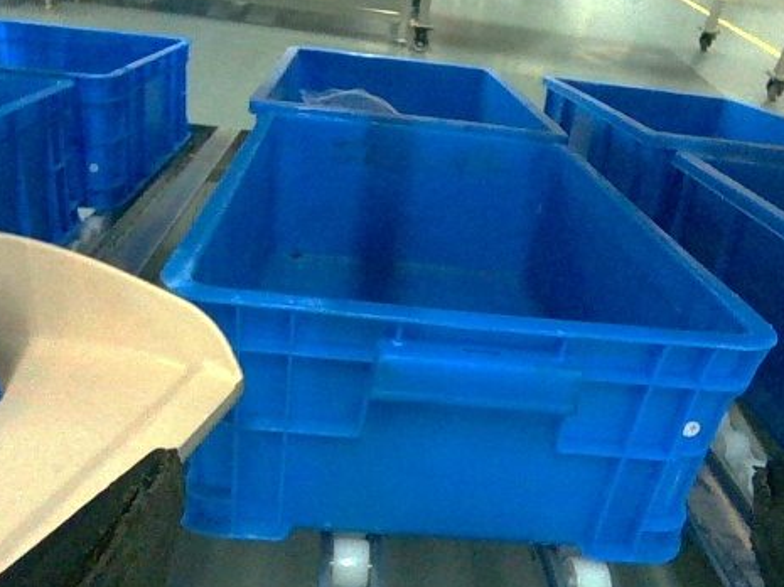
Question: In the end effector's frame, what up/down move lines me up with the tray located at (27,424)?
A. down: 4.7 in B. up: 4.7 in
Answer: A

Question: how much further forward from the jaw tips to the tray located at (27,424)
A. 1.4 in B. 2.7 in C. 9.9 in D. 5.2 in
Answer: D

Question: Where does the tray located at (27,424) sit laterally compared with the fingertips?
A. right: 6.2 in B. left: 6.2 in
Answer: B

